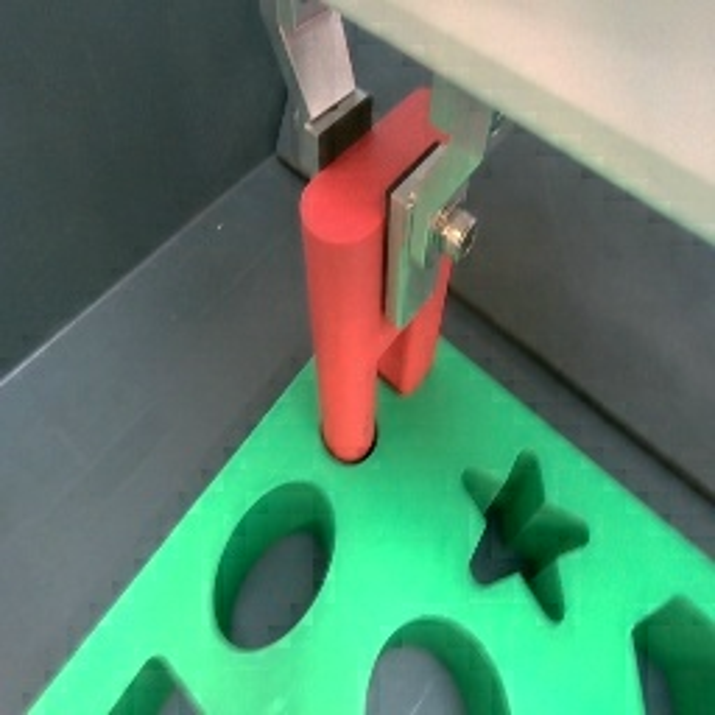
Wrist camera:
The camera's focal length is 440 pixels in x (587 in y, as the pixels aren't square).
Judge whether the point at (328, 333) lies more than 0.2 m away from the camera. Answer yes or no. no
Depth reading at the point at (384, 314)? 0.139 m
Work out how far the point at (364, 515) is from the camera's viewpoint. 0.182 m
Check if the point at (325, 29) is closer to camera than the point at (104, 113). Answer yes or no. yes
